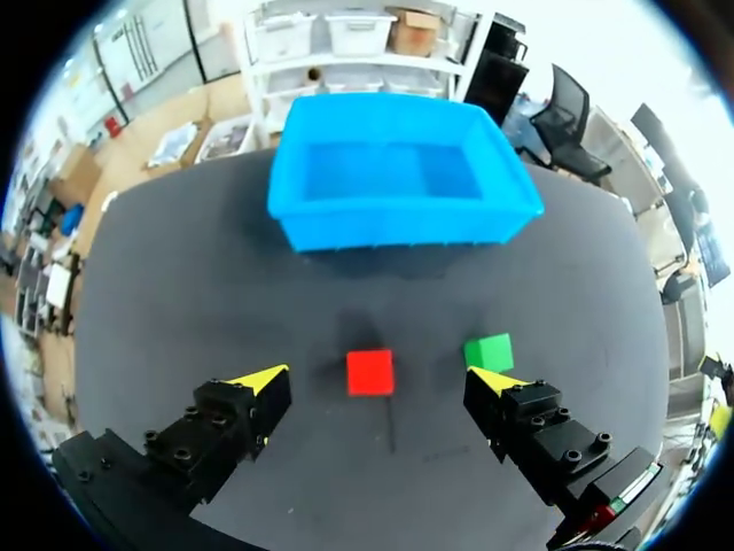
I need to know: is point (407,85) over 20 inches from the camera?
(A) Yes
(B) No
A
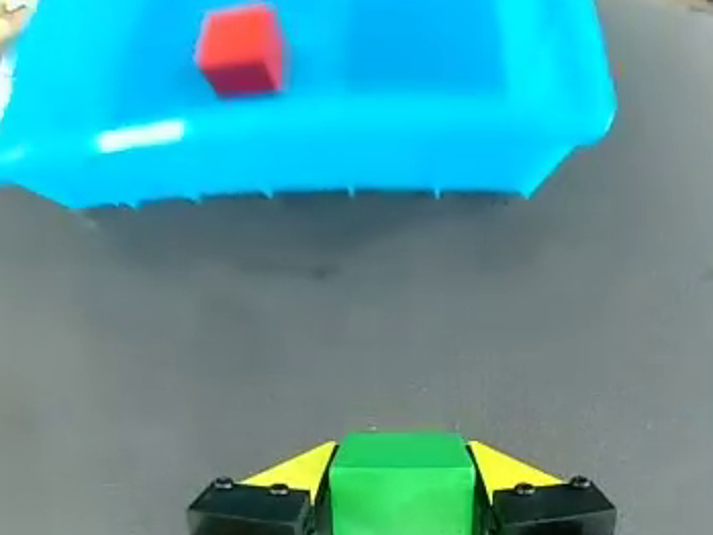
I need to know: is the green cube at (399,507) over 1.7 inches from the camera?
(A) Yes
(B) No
A
